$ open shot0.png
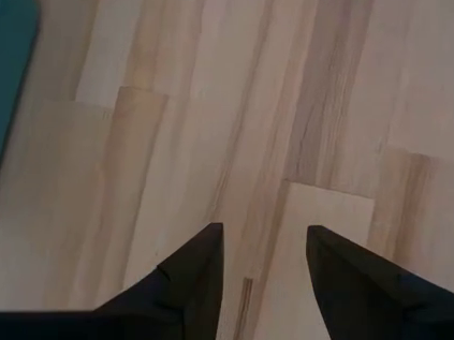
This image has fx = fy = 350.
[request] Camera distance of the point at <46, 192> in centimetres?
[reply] roughly 18 centimetres
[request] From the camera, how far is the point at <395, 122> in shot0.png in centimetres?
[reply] roughly 17 centimetres
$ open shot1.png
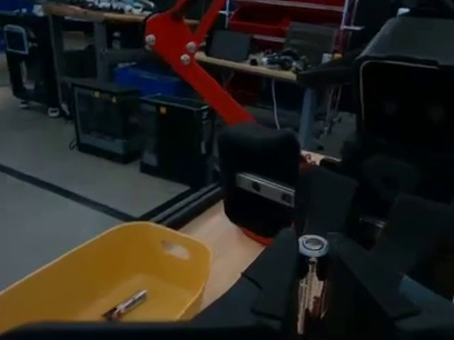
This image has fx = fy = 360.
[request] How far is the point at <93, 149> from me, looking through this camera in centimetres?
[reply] roughly 285 centimetres
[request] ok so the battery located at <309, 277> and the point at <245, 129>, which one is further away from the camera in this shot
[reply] the point at <245, 129>
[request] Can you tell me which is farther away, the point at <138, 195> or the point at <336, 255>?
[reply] the point at <138, 195>
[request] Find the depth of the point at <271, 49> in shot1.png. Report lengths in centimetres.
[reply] roughly 298 centimetres
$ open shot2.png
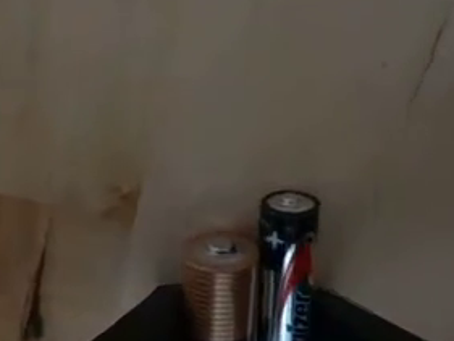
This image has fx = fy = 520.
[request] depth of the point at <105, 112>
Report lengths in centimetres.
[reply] roughly 9 centimetres
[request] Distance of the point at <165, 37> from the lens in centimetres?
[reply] roughly 8 centimetres
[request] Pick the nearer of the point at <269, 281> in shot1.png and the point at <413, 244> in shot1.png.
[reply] the point at <269, 281> in shot1.png
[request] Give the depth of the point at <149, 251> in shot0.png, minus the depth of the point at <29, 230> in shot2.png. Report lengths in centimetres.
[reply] 8 centimetres
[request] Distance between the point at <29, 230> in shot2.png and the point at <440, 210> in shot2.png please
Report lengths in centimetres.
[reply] roughly 7 centimetres
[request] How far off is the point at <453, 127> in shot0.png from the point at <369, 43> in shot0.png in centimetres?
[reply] roughly 6 centimetres
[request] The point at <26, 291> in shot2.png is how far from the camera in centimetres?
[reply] roughly 10 centimetres
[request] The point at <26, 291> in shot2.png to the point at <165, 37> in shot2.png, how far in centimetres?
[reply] roughly 6 centimetres
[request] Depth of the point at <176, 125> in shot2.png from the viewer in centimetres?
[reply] roughly 9 centimetres
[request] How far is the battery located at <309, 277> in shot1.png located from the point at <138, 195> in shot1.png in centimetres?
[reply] roughly 227 centimetres
